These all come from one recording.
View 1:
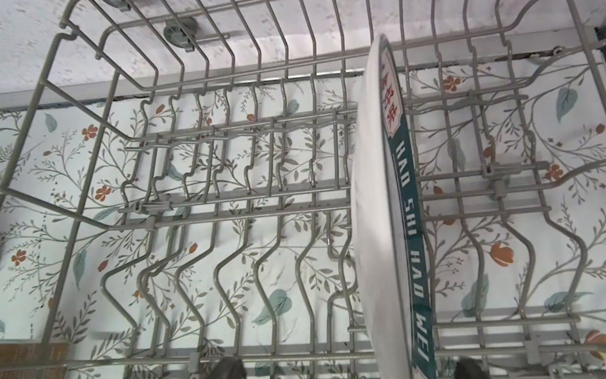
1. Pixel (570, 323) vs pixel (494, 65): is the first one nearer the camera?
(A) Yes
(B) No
A
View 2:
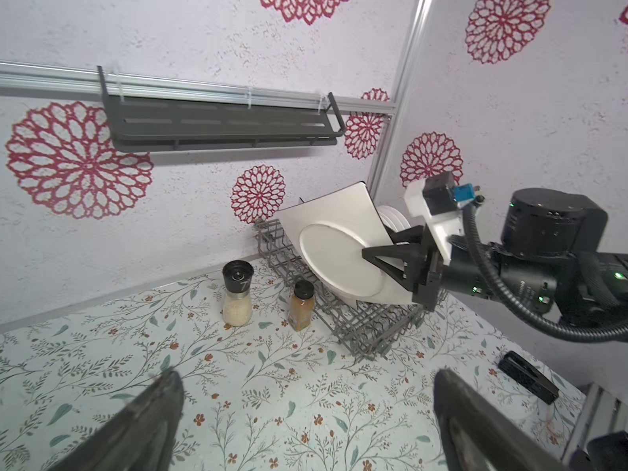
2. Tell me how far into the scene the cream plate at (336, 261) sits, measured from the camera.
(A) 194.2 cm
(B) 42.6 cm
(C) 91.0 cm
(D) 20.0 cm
B
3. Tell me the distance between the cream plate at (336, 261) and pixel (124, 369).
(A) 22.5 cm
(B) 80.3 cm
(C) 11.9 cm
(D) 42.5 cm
D
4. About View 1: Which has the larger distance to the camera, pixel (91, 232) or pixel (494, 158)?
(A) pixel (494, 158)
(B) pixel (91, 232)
B
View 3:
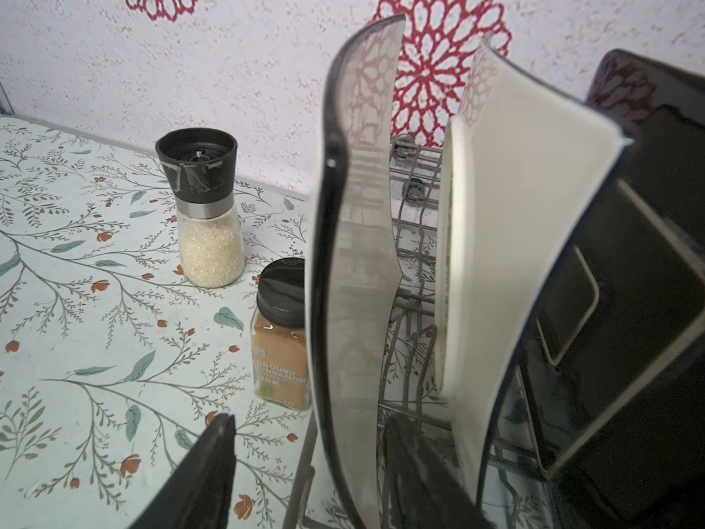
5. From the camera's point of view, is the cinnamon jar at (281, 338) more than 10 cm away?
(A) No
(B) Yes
B
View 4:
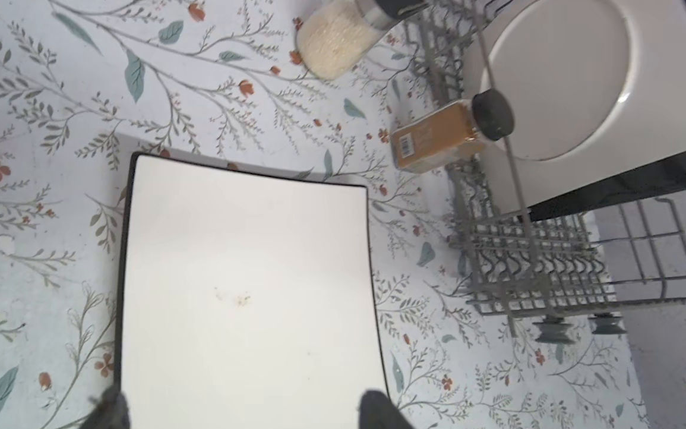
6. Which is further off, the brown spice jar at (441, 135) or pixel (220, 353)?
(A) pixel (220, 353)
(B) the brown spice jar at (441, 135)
B
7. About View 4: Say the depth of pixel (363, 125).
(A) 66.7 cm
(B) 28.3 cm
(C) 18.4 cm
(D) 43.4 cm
D
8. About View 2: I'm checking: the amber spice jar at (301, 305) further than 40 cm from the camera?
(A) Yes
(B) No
A
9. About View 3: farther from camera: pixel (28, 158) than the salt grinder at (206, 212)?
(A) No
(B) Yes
B
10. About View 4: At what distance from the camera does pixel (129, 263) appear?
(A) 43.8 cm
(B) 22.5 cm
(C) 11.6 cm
B
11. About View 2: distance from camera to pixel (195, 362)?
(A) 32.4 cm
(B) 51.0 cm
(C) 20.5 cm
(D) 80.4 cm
B
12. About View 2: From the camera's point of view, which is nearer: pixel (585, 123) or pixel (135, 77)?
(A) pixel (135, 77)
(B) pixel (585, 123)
A
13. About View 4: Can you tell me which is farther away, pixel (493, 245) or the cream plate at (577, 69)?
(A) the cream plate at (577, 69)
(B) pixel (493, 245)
B
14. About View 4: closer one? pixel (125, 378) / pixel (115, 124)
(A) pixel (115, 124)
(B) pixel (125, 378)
B
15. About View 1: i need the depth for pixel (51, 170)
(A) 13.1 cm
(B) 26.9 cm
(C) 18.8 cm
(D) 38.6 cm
D
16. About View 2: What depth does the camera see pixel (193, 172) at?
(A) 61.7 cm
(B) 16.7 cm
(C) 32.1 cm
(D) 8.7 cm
A
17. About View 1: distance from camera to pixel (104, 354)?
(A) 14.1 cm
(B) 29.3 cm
B
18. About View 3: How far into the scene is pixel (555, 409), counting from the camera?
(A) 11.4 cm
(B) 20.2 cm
B
